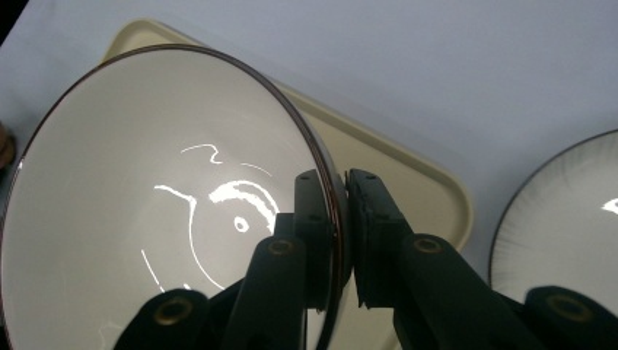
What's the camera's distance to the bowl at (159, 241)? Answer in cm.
Somewhere near 15.4 cm.
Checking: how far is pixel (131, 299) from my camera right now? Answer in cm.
Roughly 15.0 cm.
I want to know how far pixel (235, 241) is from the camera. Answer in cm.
It's 14.0 cm away.
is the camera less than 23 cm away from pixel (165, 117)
Yes
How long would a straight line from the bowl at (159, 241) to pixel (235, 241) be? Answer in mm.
About 43 mm apart.
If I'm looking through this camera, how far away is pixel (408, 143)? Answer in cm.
It's roughly 23.9 cm from the lens.
